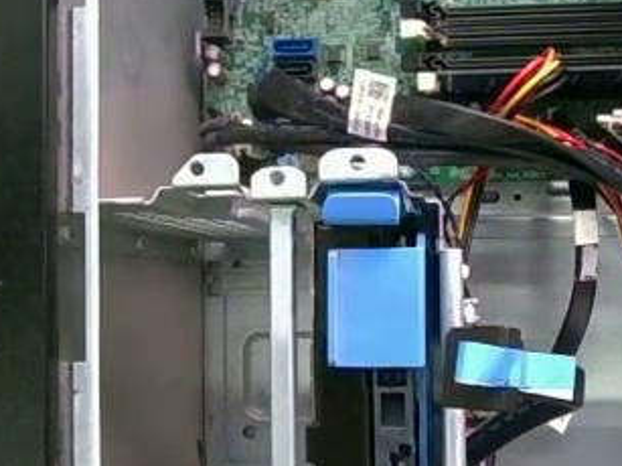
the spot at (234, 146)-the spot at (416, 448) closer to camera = The spot at (416, 448).
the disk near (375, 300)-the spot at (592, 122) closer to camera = The disk near (375, 300).
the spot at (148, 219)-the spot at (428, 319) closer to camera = The spot at (428, 319).
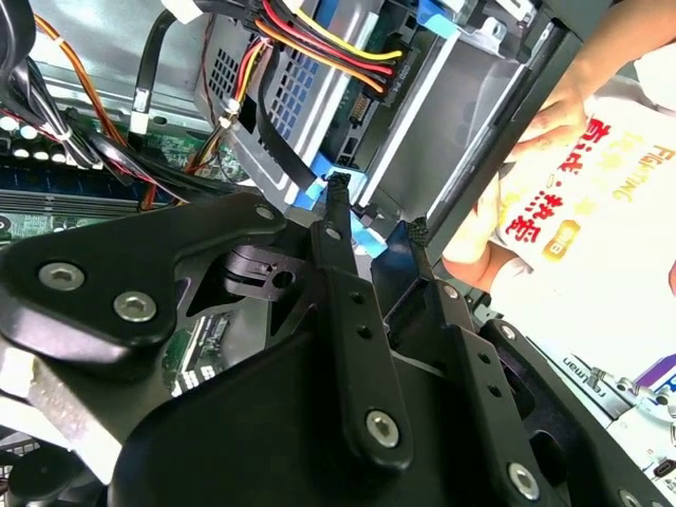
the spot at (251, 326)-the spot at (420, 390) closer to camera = The spot at (420, 390).
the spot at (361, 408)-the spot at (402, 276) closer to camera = The spot at (361, 408).
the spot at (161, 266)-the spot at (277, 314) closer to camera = The spot at (161, 266).
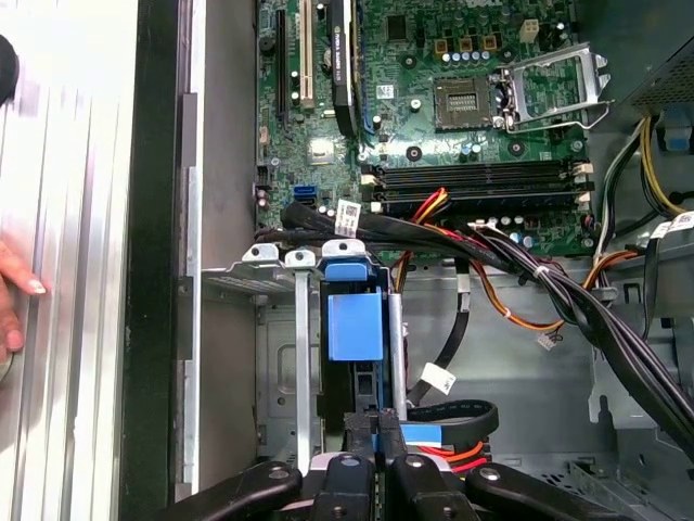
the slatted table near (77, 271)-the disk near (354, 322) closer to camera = The disk.
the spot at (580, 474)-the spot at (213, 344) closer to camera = The spot at (213, 344).
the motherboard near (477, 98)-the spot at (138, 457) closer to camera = The spot at (138, 457).
